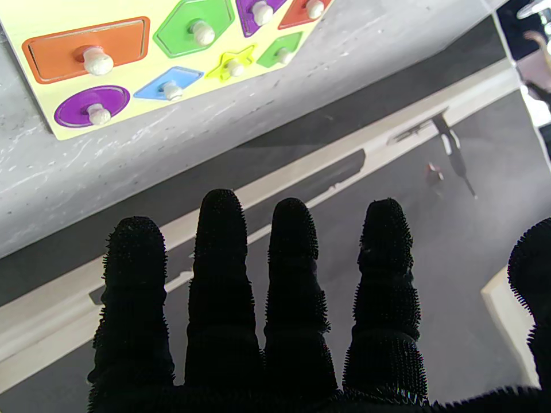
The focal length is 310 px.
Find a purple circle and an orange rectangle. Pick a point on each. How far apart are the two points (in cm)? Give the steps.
Purple circle: pixel (107, 95), depth ≈ 20.6 cm
Orange rectangle: pixel (54, 50), depth ≈ 14.9 cm
Difference across the image ≈ 0.8 cm
Depth difference = 20.6 - 14.9 = 5.7 cm
Total distance = √(difference across the image² + depth difference²) = √(0.8² + 5.7²) = 5.8 cm
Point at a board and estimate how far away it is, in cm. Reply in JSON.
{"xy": [120, 58], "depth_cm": 17.9}
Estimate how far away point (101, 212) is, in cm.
47.6
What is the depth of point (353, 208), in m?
0.69
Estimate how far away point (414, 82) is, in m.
0.80
